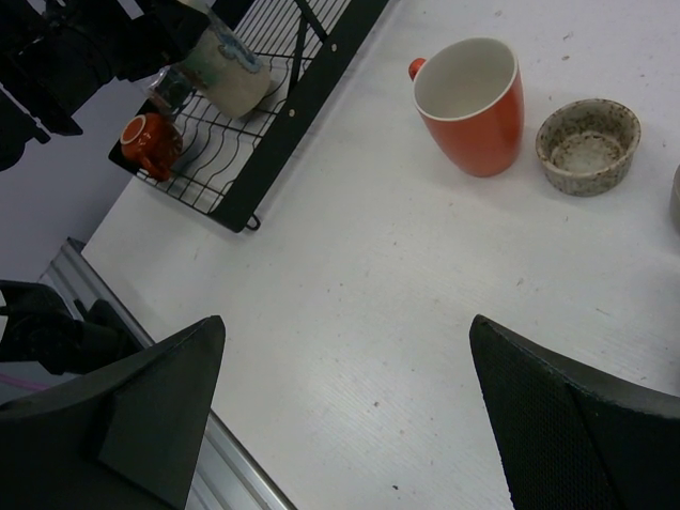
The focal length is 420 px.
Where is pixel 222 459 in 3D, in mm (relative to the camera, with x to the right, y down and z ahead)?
(-115, 201, 411)

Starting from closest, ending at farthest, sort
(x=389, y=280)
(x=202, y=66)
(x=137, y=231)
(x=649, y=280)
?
(x=649, y=280)
(x=389, y=280)
(x=202, y=66)
(x=137, y=231)

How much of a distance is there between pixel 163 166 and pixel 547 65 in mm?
499

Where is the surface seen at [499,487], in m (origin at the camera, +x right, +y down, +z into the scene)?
(0.115, 0.167, 0.294)

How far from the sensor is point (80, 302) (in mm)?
638

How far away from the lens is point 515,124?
0.335 meters

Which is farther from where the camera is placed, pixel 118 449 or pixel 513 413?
pixel 513 413

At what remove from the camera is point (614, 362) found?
0.949 feet

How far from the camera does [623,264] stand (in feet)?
1.016

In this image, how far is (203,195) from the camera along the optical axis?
592 mm

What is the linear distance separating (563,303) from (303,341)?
0.240 meters

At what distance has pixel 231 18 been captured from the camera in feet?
2.219

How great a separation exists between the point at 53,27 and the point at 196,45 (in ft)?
0.477

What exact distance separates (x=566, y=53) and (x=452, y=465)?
0.390 metres

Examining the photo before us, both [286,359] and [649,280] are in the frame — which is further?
[286,359]

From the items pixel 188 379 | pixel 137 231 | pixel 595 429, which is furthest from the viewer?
pixel 137 231

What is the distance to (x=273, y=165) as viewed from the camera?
1.630 ft

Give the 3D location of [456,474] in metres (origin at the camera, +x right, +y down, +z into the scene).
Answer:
(0.088, 0.166, 0.311)

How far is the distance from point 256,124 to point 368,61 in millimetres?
177

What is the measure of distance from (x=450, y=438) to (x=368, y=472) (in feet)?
0.248

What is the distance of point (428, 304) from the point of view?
0.374 m

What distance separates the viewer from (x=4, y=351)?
41.7 centimetres

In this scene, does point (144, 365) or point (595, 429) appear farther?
point (144, 365)
